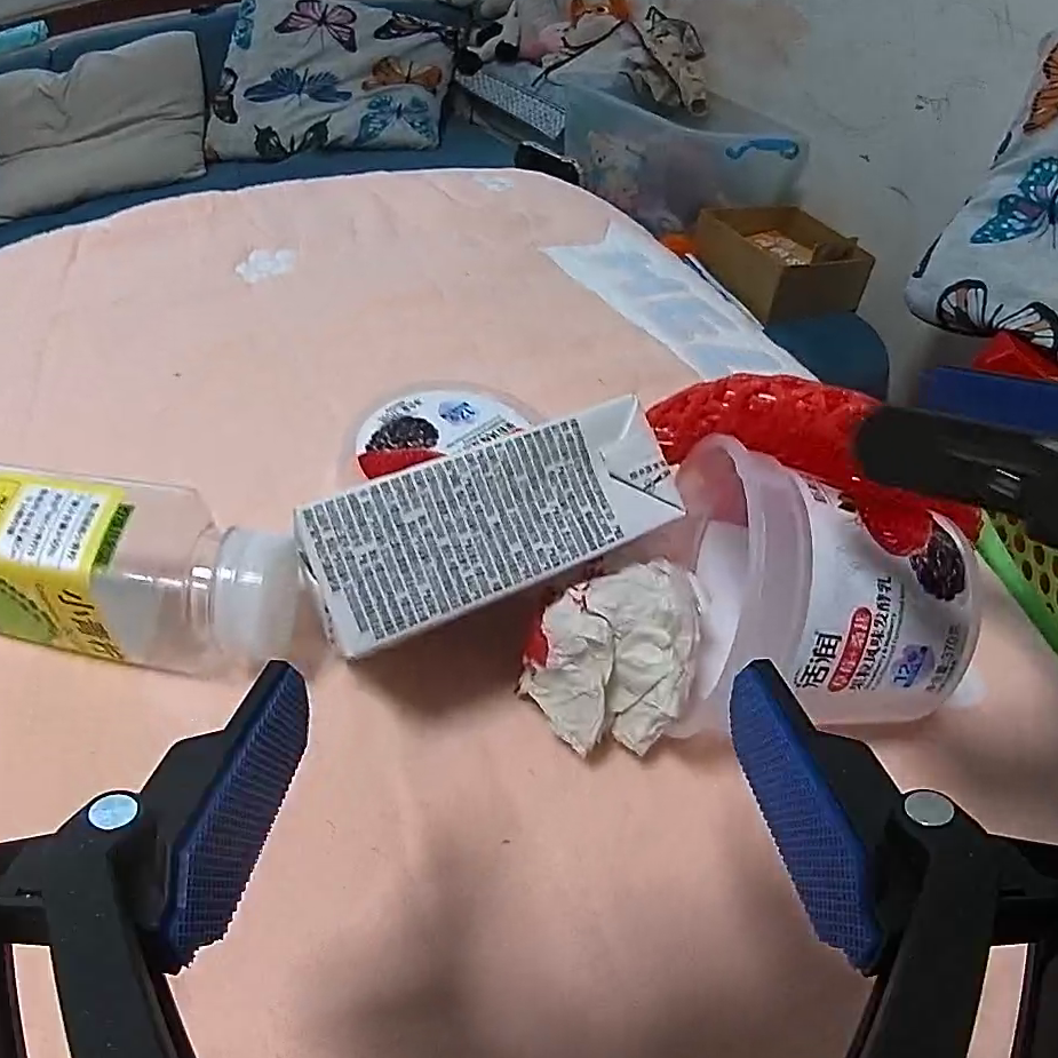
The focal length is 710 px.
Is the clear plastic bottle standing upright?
No, it's lying on its side.
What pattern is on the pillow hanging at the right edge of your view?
Colourful butterflies on white.
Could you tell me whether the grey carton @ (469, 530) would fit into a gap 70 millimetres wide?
Yes.
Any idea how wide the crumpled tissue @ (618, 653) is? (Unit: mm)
46 millimetres.
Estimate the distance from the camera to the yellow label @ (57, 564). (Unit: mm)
174 millimetres.
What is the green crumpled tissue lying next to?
The tissue is white, not green; it's by the tipped-over plastic tub.
